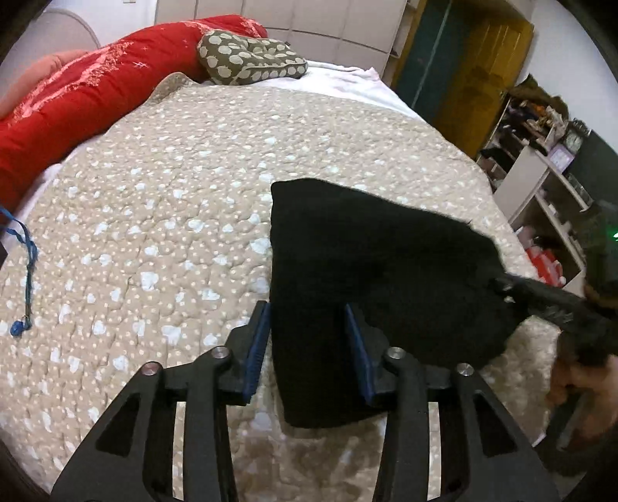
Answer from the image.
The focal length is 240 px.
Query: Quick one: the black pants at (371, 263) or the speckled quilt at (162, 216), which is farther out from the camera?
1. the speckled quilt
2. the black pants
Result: 1
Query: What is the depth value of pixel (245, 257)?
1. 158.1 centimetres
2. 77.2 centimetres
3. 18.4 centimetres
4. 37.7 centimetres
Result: 3
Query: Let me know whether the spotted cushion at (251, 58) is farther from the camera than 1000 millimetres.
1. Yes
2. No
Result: 2
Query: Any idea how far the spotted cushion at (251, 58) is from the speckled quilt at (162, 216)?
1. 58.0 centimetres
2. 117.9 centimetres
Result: 1
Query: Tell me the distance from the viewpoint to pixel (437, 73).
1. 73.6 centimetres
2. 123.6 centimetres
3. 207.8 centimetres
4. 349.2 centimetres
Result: 3
